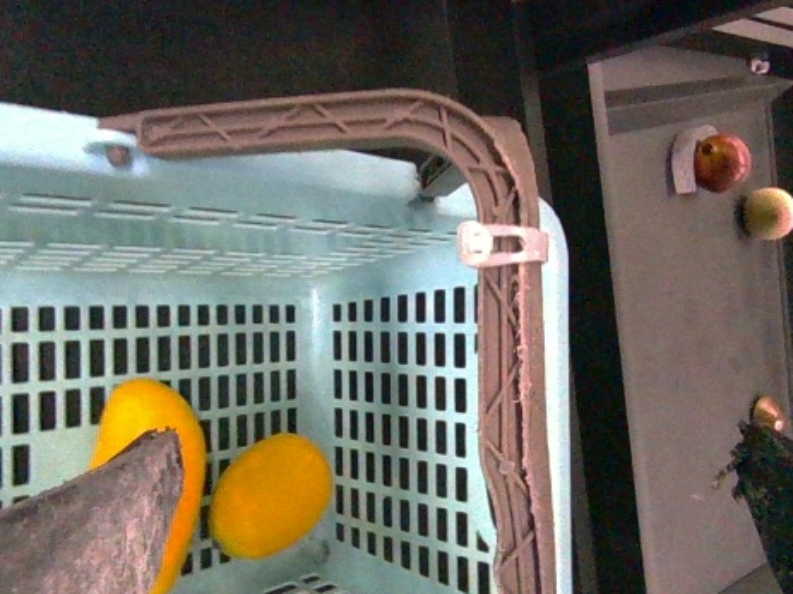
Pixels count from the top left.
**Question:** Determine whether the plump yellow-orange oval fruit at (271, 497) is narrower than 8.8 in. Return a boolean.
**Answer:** true

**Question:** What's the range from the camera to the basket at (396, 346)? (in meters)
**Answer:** It's about 0.444 m away.

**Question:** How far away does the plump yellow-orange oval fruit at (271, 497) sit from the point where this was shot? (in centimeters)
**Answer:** The depth is 45.3 cm.

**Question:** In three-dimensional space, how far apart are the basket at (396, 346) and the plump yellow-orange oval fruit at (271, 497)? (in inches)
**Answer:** About 5.1 in.

